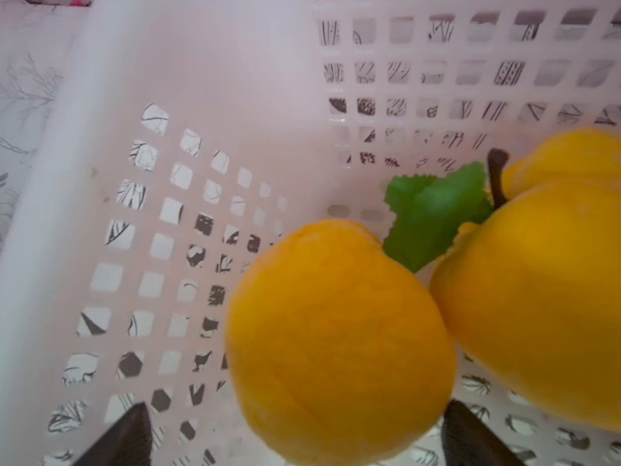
- Suppose this picture is shown in a mirrored, selfie-style preview. Does the peach appear on the right or left side of the larger yellow fruit at 601,297?
= right
- If this image had been mistakenly mirrored left-to-right, on which side of the peach would the larger yellow fruit at 601,297 appear, right or left?
= left
